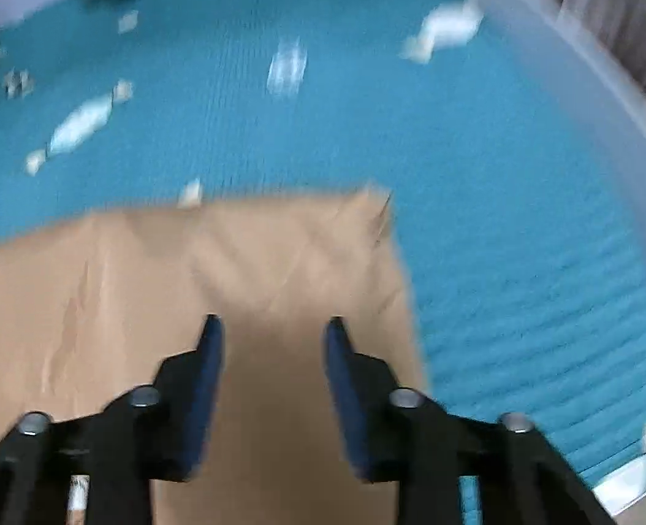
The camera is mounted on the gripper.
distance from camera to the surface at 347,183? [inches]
13.0 inches
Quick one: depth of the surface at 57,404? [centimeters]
22.4 centimeters
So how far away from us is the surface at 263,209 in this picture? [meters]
0.288 meters
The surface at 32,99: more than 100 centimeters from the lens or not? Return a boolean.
false
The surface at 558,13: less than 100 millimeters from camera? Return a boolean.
false
